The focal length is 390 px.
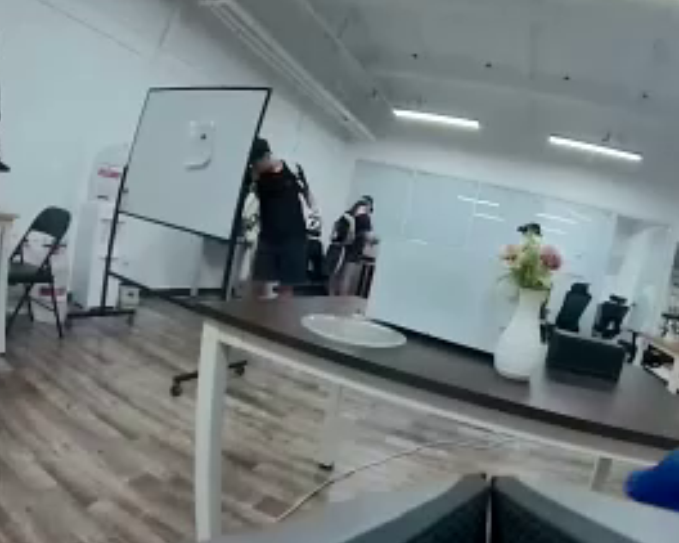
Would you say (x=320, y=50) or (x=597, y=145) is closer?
(x=597, y=145)

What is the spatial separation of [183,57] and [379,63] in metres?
3.090

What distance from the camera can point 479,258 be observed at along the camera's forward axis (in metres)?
0.957

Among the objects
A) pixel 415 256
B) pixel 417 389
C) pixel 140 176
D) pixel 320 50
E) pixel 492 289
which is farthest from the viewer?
pixel 320 50

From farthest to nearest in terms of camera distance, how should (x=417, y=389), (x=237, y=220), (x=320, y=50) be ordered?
(x=320, y=50) > (x=237, y=220) > (x=417, y=389)

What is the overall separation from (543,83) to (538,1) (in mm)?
1588

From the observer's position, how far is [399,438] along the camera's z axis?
201.1 centimetres

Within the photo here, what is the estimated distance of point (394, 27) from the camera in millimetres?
4634

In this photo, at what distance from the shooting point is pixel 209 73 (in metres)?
3.992

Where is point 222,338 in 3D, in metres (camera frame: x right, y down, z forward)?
(-0.282, 0.156, 0.967)

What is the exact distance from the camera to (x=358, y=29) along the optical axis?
5000 millimetres

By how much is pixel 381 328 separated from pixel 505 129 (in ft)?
17.977

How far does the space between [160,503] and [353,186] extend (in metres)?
5.786

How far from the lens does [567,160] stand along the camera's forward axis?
16.358 ft

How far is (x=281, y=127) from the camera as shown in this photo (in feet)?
16.768

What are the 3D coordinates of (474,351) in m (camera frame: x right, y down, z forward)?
(0.349, 0.216, 0.979)

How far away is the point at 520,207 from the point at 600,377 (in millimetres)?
5009

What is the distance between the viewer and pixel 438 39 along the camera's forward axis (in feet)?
15.063

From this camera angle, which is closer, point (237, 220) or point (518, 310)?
point (518, 310)

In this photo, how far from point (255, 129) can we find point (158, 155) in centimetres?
85.0

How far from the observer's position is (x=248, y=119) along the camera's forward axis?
2329mm

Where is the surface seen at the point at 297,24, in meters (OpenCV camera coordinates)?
(-0.665, -2.917, 4.436)

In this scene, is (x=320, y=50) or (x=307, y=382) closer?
(x=307, y=382)
